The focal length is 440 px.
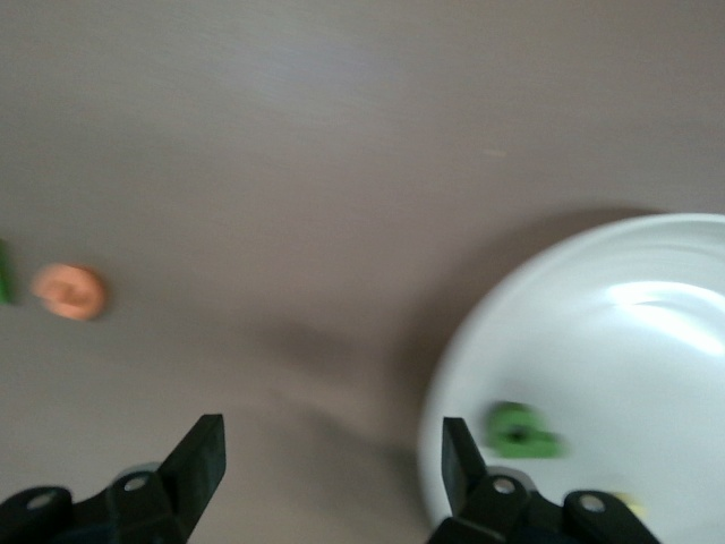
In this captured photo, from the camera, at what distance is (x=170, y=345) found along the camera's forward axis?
0.215m

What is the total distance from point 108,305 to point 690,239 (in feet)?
0.871

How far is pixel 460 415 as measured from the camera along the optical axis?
20.3 centimetres

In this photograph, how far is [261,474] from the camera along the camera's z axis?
223 mm

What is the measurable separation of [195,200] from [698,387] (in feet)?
0.813

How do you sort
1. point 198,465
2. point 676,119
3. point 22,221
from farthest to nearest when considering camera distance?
point 22,221 > point 676,119 > point 198,465

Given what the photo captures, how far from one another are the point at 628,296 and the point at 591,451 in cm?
7.6

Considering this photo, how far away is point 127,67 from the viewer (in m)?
0.196

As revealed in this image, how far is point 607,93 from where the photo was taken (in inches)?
7.39

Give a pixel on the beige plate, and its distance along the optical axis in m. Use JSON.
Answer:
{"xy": [634, 339], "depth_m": 0.198}

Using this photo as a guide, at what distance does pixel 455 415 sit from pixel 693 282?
0.120m

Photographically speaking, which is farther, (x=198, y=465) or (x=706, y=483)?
(x=706, y=483)

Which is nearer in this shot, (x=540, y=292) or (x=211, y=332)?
(x=540, y=292)

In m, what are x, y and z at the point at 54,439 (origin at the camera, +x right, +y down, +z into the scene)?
(-0.161, 0.086, 0.226)

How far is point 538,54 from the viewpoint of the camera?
187 mm

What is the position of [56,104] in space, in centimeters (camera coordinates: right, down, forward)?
(-14.2, -7.8, 20.0)

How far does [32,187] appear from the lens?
0.206 metres

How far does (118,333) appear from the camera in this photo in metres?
0.215
